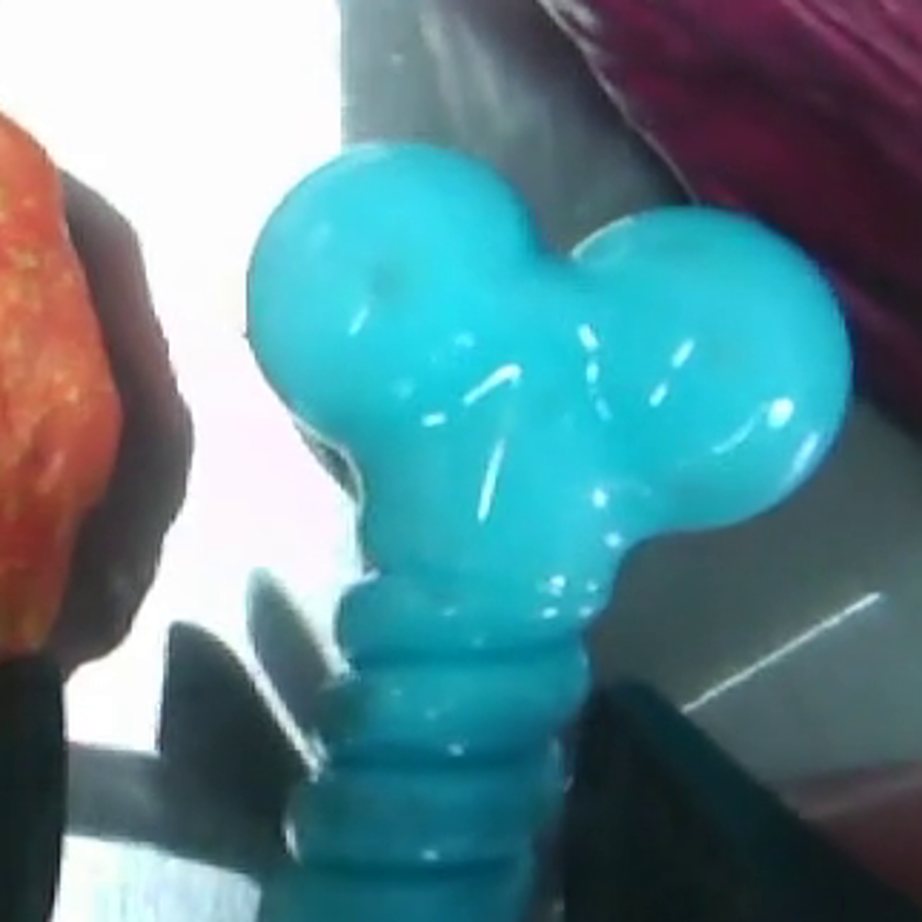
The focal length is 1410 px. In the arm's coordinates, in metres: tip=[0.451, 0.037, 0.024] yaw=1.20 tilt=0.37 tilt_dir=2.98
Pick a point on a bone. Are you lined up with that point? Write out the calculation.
Bone: at (456, 760)
Where the gripper would land: (314, 790)
Error right in the image ≈ 0.012 m
Error up in the image ≈ 0.004 m
Image right, in the arm's axes = (cos(yaw), sin(yaw)) = (cos(1.20), sin(1.20)) = (0.362, 0.932)
Image up, in the arm's axes = (-sin(yaw), cos(yaw)) = (-0.932, 0.362)
Move = error right * image right + error up * image up = 0.012 * (0.362, 0.932) + 0.004 * (-0.932, 0.362) = (0.001, 0.013) m
Goal = tip + move = (0.451, 0.037) + (0.001, 0.013) = (0.452, 0.050) m
Length of the move = sqrt(0.001^2 + 0.013^2) = 0.013 m
Lined up (within 0.02 m)? 0.013 < 0.02, so yes
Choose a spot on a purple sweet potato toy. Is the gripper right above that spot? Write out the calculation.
Purple sweet potato toy: at (869, 161)
Where the gripper would land: (314, 790)
Error right in the image ≈ 0.048 m
Error up in the image ≈ 0.057 m
Image right, in the arm's axes = (cos(yaw), sin(yaw)) = (cos(1.20), sin(1.20)) = (0.362, 0.932)
Image up, in the arm's axes = (-sin(yaw), cos(yaw)) = (-0.932, 0.362)
Move = error right * image right + error up * image up = 0.048 * (0.362, 0.932) + 0.057 * (-0.932, 0.362) = (-0.036, 0.065) m
Goal = tip + move = (0.451, 0.037) + (-0.036, 0.065) = (0.415, 0.102) m
Length of the move = sqrt((-0.036)^2 + 0.065^2) = 0.074 m
Lined up (within 0.02 m)? 0.074 >= 0.02, so no
